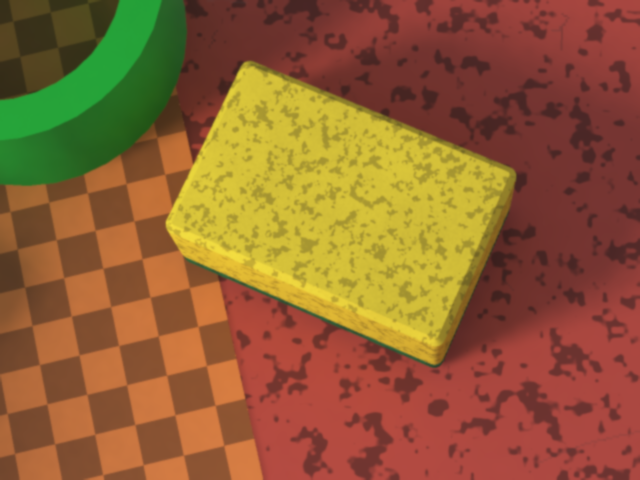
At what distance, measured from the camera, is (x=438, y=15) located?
527mm

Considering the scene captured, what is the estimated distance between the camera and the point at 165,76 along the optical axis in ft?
1.68

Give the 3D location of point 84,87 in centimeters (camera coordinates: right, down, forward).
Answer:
(-6.8, -4.4, 47.7)

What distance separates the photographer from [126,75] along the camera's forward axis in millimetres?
478

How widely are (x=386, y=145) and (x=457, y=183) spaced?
0.077 ft

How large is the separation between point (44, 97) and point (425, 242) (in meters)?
0.12

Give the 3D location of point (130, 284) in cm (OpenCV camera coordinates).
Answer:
(-5.9, 1.4, 51.1)

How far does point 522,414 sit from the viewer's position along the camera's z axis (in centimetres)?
49.5

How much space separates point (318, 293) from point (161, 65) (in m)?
0.09

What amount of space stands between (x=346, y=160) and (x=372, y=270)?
0.110 ft

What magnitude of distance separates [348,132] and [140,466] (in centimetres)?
12.0

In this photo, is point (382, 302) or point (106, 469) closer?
point (382, 302)

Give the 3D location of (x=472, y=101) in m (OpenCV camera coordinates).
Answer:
(0.048, -0.044, 0.519)

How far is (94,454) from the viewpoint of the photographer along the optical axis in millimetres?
499

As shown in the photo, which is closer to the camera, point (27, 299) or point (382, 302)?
point (382, 302)

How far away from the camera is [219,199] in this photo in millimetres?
473

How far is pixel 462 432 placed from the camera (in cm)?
49.5

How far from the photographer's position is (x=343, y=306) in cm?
46.6

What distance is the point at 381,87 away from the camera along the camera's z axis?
522 millimetres

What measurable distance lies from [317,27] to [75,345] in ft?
0.42
